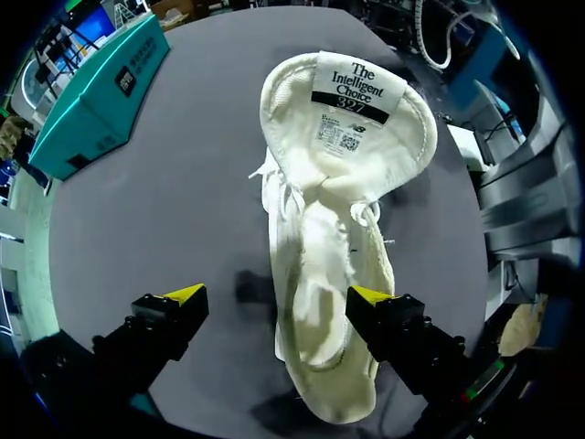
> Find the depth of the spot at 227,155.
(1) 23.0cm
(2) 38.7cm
(1) 23.0cm
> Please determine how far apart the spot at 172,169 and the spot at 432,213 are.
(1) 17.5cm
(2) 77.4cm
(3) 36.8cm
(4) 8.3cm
(3) 36.8cm
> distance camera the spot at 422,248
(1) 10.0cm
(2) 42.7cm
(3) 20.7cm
(3) 20.7cm
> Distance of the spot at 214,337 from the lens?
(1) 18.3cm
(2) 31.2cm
(1) 18.3cm
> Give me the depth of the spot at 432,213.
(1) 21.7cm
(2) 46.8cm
(1) 21.7cm
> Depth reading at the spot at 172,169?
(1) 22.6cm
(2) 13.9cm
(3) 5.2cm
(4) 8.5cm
(1) 22.6cm
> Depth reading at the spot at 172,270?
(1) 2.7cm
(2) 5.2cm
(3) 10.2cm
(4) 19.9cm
(4) 19.9cm
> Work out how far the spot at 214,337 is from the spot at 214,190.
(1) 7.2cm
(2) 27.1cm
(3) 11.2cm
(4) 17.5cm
(4) 17.5cm
